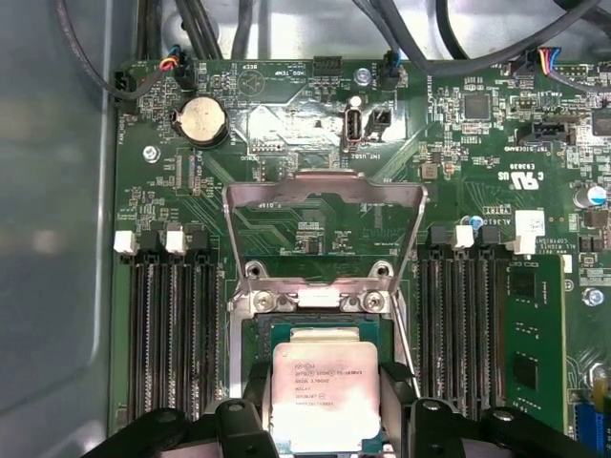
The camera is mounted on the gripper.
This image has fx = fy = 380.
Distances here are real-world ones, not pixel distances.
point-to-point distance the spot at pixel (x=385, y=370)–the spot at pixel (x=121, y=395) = 11 centimeters
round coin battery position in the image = (x=202, y=119)
